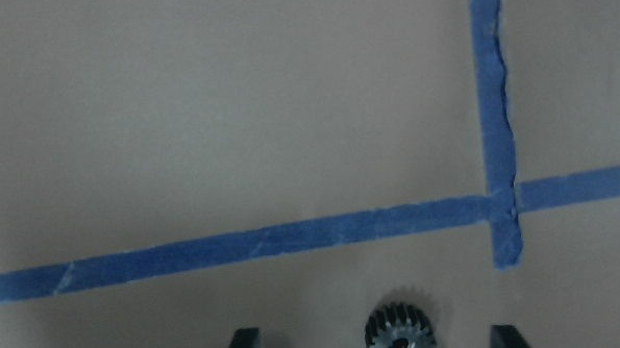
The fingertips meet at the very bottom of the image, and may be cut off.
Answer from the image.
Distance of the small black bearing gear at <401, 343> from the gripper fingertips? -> Close to 10 mm.
